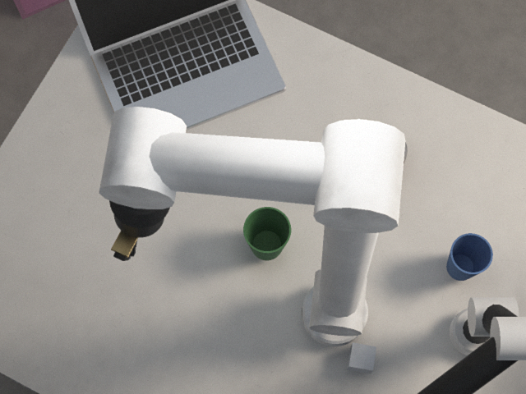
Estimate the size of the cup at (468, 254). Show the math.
Physical span: about 8.0 cm
Opposite edges: (446, 266), (490, 244)
Span in pixels = sqrt((490 - 446)^2 + (266 - 244)^2) = 49 px
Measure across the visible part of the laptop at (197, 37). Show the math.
Physical span: about 30.3 cm
Opposite edges: (99, 76), (253, 16)
Span in pixels = sqrt((253 - 99)^2 + (76 - 16)^2) = 165 px
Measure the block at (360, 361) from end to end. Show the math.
Physical span: about 4.2 cm
Opposite edges: (359, 371), (364, 345)
Span in pixels = sqrt((364 - 359)^2 + (371 - 345)^2) = 26 px
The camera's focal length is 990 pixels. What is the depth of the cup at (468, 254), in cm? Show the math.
Depth = focal length * physical span / span in pixels = 990 * 8.0 / 49 = 161.6 cm
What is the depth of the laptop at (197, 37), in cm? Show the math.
Depth = focal length * physical span / span in pixels = 990 * 30.3 / 165 = 181.8 cm
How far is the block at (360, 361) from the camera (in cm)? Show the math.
Depth = focal length * physical span / span in pixels = 990 * 4.2 / 26 = 159.9 cm
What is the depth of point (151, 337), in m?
1.648
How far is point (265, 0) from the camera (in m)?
2.892
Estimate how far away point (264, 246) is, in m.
1.692
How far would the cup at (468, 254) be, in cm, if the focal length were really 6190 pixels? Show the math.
Depth = focal length * physical span / span in pixels = 6190 * 8.0 / 49 = 1010.6 cm
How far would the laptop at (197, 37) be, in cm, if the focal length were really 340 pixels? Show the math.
Depth = focal length * physical span / span in pixels = 340 * 30.3 / 165 = 62.4 cm
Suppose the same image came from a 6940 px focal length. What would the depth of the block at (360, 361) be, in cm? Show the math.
Depth = focal length * physical span / span in pixels = 6940 * 4.2 / 26 = 1121.1 cm
